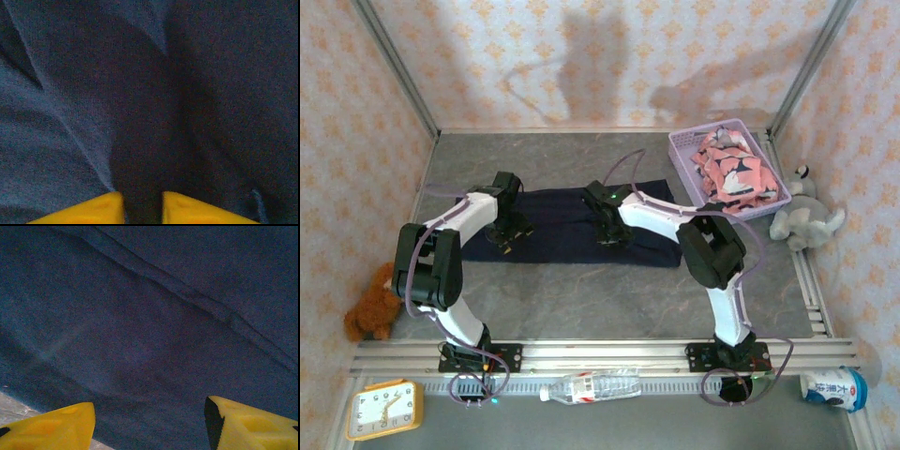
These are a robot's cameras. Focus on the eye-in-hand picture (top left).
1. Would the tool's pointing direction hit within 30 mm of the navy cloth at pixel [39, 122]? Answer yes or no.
no
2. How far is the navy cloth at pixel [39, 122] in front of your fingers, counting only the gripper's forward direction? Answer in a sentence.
Along the gripper's pointing direction, the navy cloth at pixel [39, 122] lies ahead of the fingertips by 1.9 cm.
